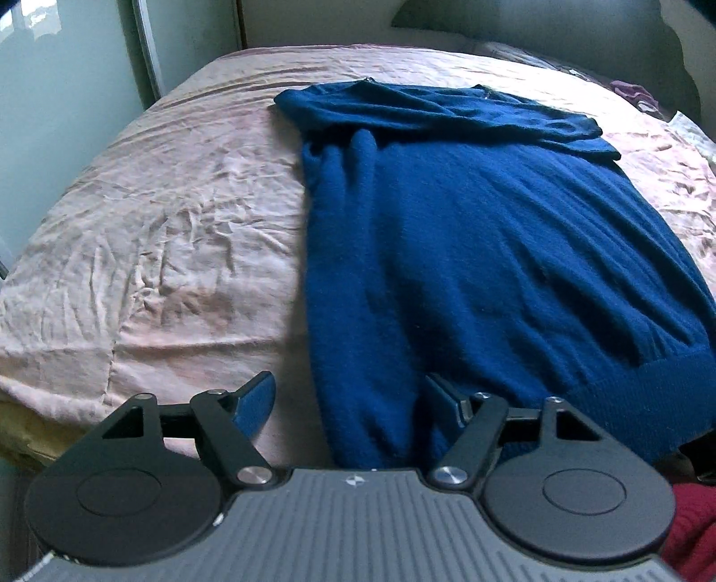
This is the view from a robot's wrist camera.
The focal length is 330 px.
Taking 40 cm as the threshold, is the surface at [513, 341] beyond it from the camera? no
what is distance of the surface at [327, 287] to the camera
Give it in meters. 0.178 m
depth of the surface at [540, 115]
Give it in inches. 14.1 in
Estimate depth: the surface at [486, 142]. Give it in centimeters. 30.1 cm
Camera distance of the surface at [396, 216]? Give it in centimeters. 21.4 cm
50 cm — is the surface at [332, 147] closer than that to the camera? yes
